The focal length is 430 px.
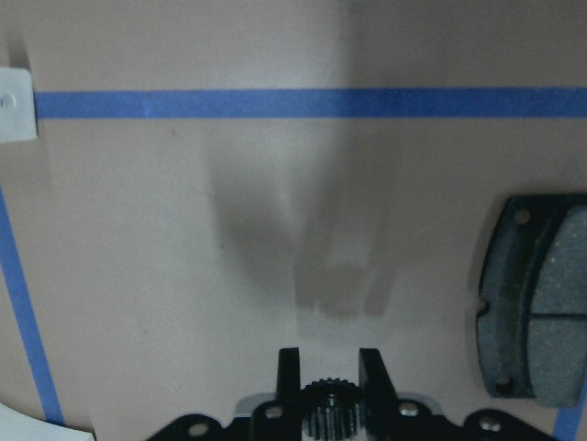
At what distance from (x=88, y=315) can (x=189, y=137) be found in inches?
3.82

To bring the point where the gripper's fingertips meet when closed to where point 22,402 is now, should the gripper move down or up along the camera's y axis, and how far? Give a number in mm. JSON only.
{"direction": "down", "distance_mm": 34}

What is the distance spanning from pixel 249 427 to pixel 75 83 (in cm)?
13.3

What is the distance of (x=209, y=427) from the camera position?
0.11 m

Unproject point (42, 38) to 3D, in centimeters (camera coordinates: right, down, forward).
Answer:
(-9.0, -6.6, 15.1)

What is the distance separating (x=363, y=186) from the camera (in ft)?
0.52

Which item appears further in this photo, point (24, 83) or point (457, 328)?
point (457, 328)

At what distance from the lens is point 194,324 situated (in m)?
0.19

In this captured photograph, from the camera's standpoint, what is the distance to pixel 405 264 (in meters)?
0.17

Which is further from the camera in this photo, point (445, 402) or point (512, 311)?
point (445, 402)

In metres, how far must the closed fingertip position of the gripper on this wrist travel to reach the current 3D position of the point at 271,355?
0.04

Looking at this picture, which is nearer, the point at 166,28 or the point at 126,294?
the point at 166,28

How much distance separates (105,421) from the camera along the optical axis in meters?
0.21

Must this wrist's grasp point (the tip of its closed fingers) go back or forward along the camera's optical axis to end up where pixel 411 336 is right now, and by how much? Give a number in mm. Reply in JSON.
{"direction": "forward", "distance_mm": 20}

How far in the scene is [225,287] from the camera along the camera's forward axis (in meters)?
0.18

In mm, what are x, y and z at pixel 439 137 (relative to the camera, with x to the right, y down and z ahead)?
(51, -30, 151)

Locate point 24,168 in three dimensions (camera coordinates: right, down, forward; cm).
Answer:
(-10.8, -2.1, 16.9)

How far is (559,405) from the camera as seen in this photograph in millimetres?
171

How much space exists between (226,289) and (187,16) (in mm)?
105

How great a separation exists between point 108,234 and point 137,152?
0.04 m

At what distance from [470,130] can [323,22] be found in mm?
63

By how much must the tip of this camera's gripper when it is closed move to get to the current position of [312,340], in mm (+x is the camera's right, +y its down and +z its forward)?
(-5, -6, 25)

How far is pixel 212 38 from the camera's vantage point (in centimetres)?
14.6

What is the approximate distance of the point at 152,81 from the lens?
15.3cm

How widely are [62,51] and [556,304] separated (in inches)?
7.96
